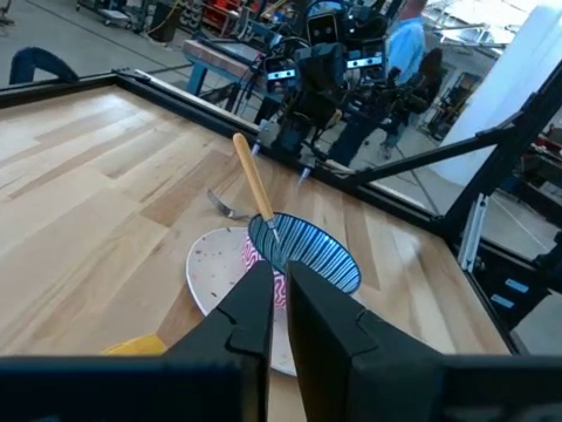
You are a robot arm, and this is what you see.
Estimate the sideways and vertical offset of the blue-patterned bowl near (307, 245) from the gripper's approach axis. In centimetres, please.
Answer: Right: 4.8 cm / down: 11.3 cm
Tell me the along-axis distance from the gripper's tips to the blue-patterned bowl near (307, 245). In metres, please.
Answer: About 0.272 m
